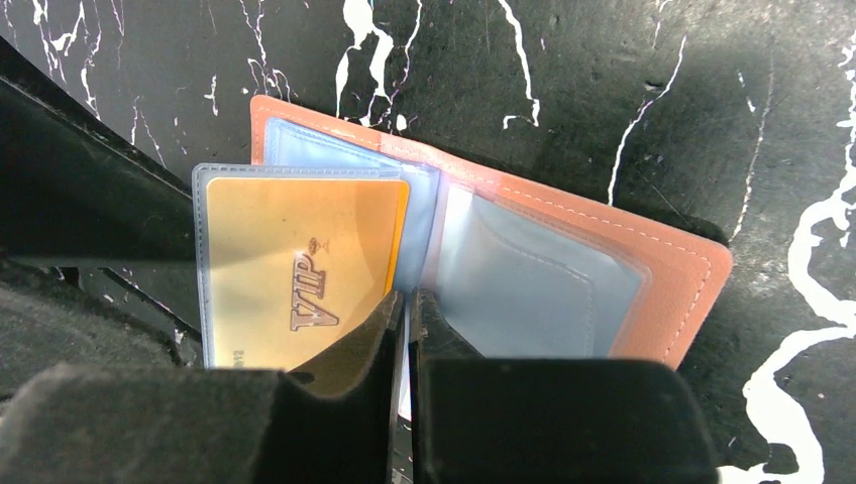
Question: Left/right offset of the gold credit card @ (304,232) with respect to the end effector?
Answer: 25 millimeters to the left.

